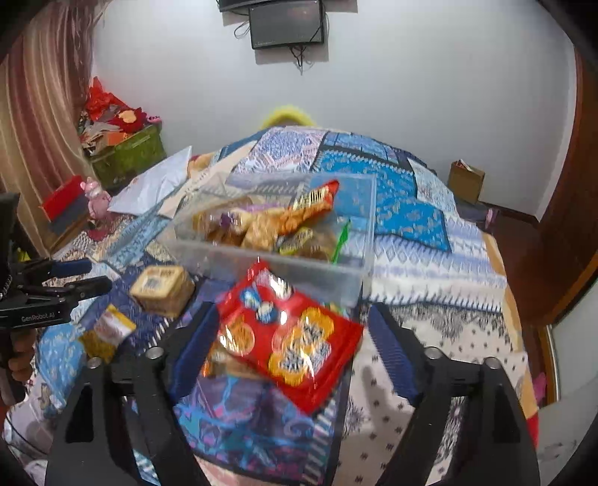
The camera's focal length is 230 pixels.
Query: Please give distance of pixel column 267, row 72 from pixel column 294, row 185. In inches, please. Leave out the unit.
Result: 43.9
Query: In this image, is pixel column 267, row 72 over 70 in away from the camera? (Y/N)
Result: N
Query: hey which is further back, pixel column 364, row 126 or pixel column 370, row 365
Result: pixel column 364, row 126
